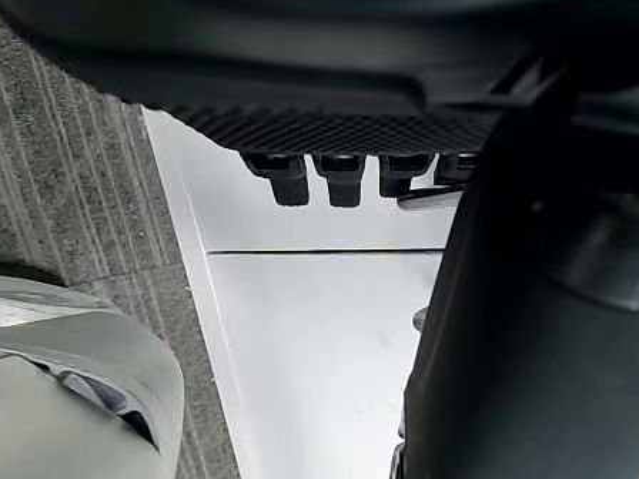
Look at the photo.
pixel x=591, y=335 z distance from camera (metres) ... 0.039
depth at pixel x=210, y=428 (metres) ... 0.655
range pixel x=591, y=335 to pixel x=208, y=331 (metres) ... 0.630
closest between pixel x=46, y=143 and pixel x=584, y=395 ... pixel x=584, y=395
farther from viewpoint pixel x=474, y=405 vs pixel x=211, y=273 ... pixel x=211, y=273
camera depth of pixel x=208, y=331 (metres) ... 0.628
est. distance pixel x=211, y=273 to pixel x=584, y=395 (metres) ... 0.529
